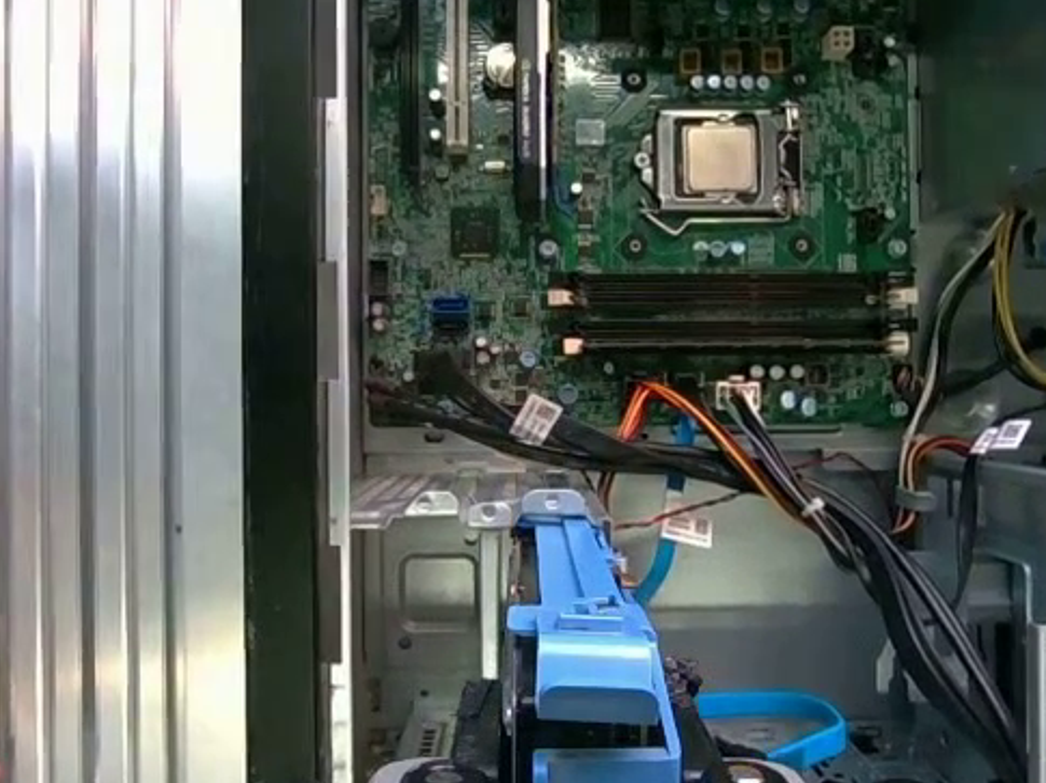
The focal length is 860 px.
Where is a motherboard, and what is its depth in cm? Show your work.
Pixel: (639, 108)
Edges: (365, 156), (909, 156)
Span in pixels = 909 − 365 = 544 px
True span ≈ 24.3 cm
Depth = focal length × true span ÷ span in pixels = 860 × 24.3 ÷ 544 = 38.4 cm
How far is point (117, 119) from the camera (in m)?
0.397
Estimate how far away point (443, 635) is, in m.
0.394
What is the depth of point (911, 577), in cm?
31.1
